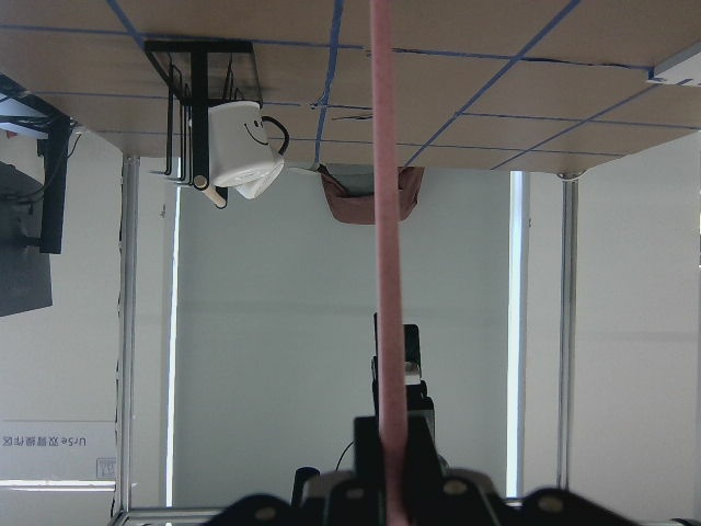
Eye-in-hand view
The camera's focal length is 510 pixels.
Say which is more distant from the camera: the spot at (170, 421) or the spot at (126, 496). Answer: spot at (170, 421)
How much distance separates the camera from the spot at (410, 492)? I need it in meters. Answer: 0.13
Need the farther of the spot at (13, 379) and the spot at (529, 89) from the camera. Answer: spot at (13, 379)
Give me the depth of the spot at (191, 273). I need it in meters. Answer: 2.47
